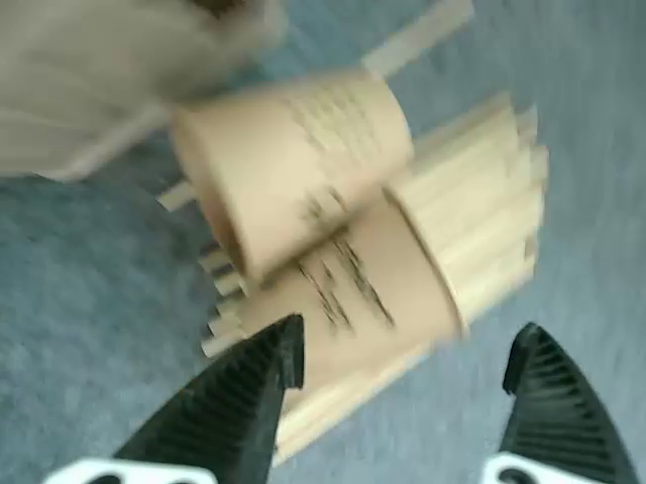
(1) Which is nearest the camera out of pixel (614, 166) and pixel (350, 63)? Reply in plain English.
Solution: Pixel (350, 63), by the look of it.
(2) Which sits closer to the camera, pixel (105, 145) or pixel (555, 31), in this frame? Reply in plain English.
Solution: Pretty sure it's pixel (105, 145).
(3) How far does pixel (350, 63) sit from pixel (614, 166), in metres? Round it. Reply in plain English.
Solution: My estimate is 0.20 meters.
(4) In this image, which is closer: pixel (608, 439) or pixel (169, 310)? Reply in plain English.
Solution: Pixel (608, 439) sits closer.
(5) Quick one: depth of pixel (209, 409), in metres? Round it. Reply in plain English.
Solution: Around 0.09 meters.
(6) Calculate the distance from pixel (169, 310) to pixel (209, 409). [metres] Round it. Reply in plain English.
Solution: 0.15 meters
